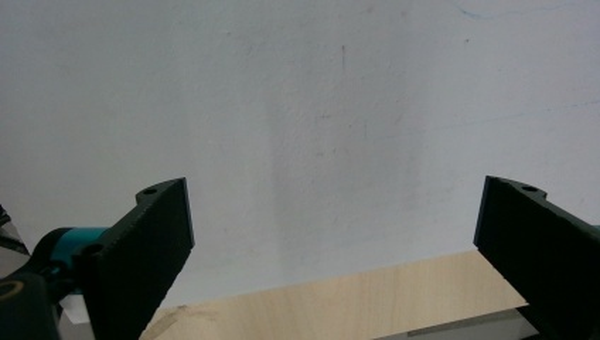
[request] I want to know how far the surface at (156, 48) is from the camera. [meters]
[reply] 0.179 m.
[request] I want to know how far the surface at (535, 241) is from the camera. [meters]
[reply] 0.077 m.
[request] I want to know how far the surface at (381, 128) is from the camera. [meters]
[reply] 0.218 m.
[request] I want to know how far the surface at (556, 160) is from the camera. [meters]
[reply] 0.252 m.
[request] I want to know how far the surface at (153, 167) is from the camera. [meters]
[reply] 0.206 m.
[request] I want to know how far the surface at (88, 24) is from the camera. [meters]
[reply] 0.169 m.
